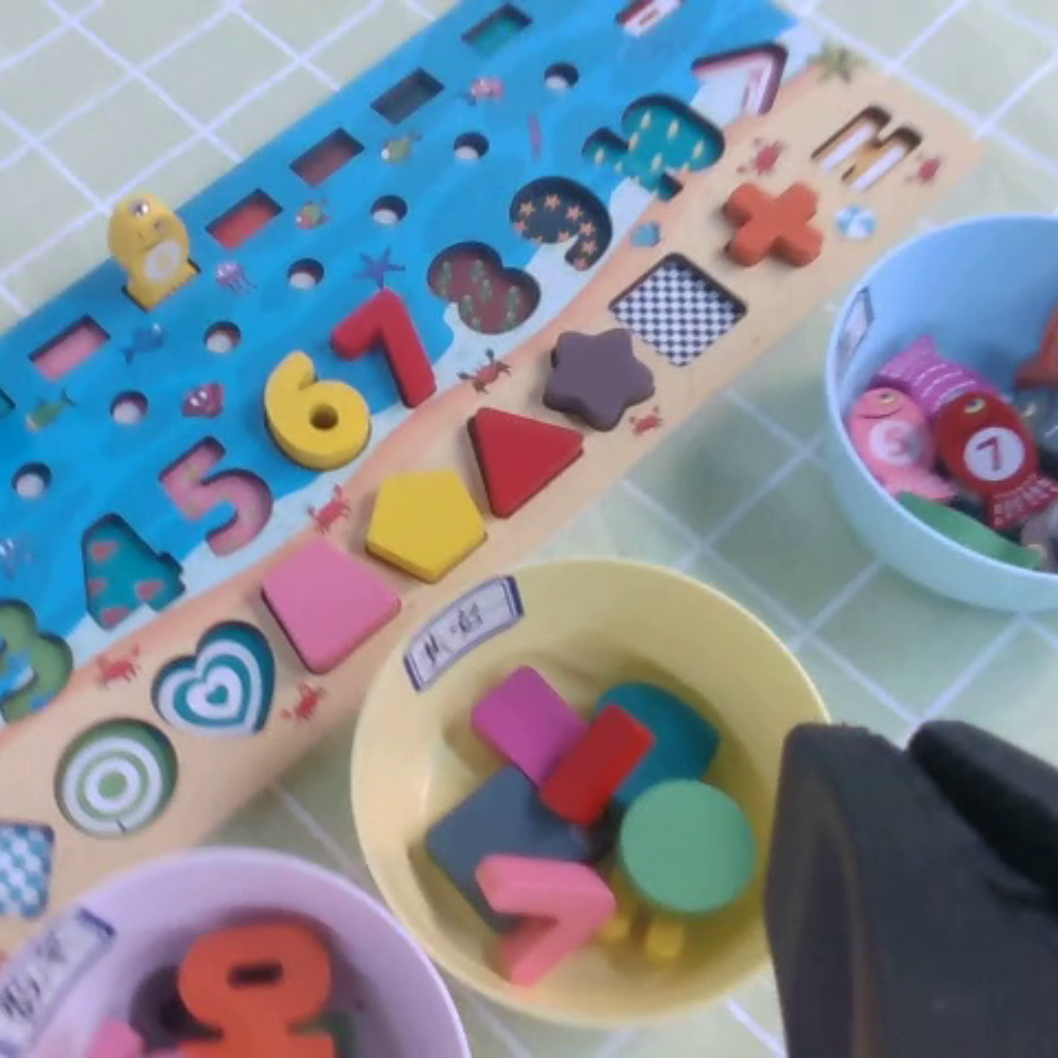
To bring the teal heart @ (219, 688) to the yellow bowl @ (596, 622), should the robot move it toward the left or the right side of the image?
right
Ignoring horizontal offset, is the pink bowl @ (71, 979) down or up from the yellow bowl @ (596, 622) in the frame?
down
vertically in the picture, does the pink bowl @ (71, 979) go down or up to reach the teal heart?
up
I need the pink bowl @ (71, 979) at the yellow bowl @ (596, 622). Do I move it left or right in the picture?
right
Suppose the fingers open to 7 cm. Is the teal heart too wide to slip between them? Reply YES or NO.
NO
